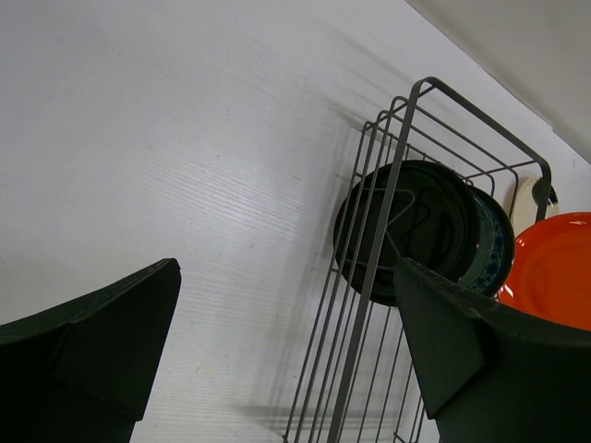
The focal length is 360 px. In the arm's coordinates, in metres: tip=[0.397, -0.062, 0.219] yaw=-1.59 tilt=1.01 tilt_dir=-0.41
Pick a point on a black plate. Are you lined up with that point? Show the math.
Black plate: at (436, 233)
Going straight down, the gripper lands at: (176, 247)
Offset right in the image: about 0.218 m
Offset up in the image: about 0.011 m
Image right, in the arm's axes = (cos(yaw), sin(yaw)) = (cos(-1.59), sin(-1.59)) = (-0.019, -1.000)
Image up, in the arm's axes = (-sin(yaw), cos(yaw)) = (1.000, -0.019)
Move = offset right * image right + offset up * image up = 0.218 * (-0.019, -1.000) + 0.011 * (1.000, -0.019) = (0.007, -0.218) m
Goal = tip + move = (0.397, -0.062) + (0.007, -0.218) = (0.404, -0.280) m
Distance to move = sqrt(0.007^2 + (-0.218)^2) = 0.218 m
Lined up (within 0.02 m)? 0.218 >= 0.02, so no
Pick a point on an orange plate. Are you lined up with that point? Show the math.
Orange plate: at (547, 285)
Going straight down, the gripper lands at: (176, 247)
Offset right in the image: about 0.332 m
Offset up in the image: about -0.044 m
Image right, in the arm's axes = (cos(yaw), sin(yaw)) = (cos(-1.59), sin(-1.59)) = (-0.019, -1.000)
Image up, in the arm's axes = (-sin(yaw), cos(yaw)) = (1.000, -0.019)
Move = offset right * image right + offset up * image up = 0.332 * (-0.019, -1.000) + (-0.044) * (1.000, -0.019) = (-0.050, -0.331) m
Goal = tip + move = (0.397, -0.062) + (-0.050, -0.331) = (0.347, -0.393) m
Distance to move = sqrt((-0.050)^2 + (-0.331)^2) = 0.335 m
Lined up (within 0.02 m)? 0.335 >= 0.02, so no
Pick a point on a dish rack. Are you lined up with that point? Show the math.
Dish rack: at (357, 394)
Going straight down, the gripper lands at: (176, 247)
Offset right in the image: about 0.218 m
Offset up in the image: about -0.189 m
Image right, in the arm's axes = (cos(yaw), sin(yaw)) = (cos(-1.59), sin(-1.59)) = (-0.019, -1.000)
Image up, in the arm's axes = (-sin(yaw), cos(yaw)) = (1.000, -0.019)
Move = offset right * image right + offset up * image up = 0.218 * (-0.019, -1.000) + (-0.189) * (1.000, -0.019) = (-0.193, -0.214) m
Goal = tip + move = (0.397, -0.062) + (-0.193, -0.214) = (0.204, -0.276) m
Distance to move = sqrt((-0.193)^2 + (-0.214)^2) = 0.288 m
Lined up (within 0.02 m)? 0.288 >= 0.02, so no
